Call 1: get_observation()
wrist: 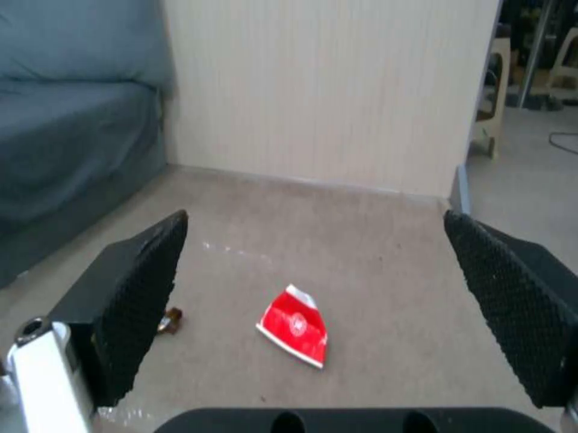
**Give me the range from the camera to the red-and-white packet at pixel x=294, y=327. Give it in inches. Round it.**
25 inches

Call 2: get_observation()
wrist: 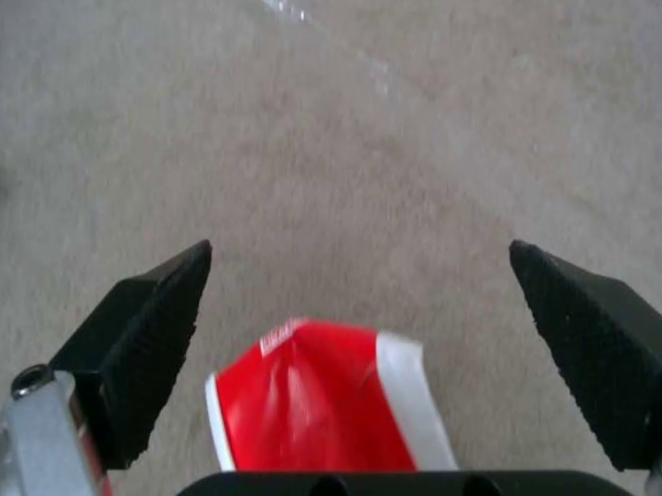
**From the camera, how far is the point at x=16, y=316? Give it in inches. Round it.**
8 inches

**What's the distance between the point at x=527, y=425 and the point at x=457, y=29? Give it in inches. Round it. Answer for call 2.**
11 inches

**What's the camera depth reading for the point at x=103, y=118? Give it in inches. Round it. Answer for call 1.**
37 inches

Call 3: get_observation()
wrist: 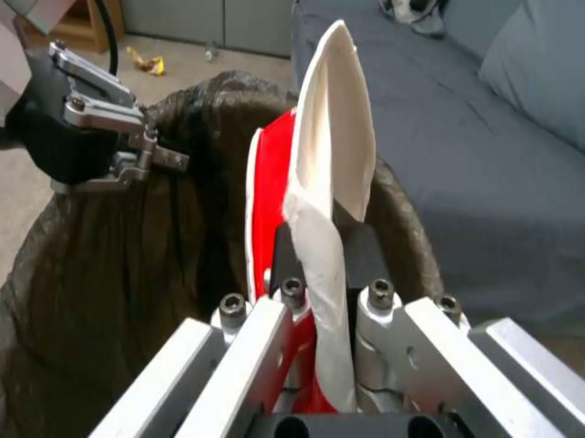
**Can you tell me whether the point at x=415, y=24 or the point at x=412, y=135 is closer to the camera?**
the point at x=412, y=135

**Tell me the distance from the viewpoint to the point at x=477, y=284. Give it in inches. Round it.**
20 inches

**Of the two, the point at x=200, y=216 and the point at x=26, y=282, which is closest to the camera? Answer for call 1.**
the point at x=26, y=282

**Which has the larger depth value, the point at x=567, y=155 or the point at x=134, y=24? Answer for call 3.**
the point at x=134, y=24

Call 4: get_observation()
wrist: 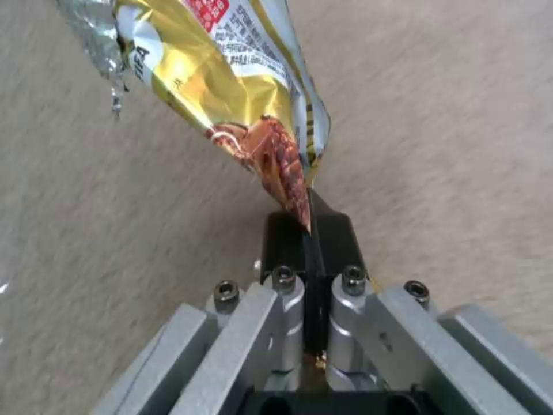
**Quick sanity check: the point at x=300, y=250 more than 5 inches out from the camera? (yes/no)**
no

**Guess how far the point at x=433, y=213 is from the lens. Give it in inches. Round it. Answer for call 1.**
41 inches

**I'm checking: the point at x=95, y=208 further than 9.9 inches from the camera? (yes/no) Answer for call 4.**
no

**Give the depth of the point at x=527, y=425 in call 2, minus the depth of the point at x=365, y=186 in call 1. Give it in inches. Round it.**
-39 inches

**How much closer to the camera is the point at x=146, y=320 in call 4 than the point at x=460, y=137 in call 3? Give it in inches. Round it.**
17 inches

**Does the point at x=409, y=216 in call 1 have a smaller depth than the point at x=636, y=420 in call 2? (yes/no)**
no

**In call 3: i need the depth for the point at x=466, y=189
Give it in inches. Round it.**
18 inches

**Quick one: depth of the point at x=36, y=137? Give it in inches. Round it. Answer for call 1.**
29 inches

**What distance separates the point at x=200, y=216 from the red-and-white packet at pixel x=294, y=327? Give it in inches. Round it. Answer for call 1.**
20 inches

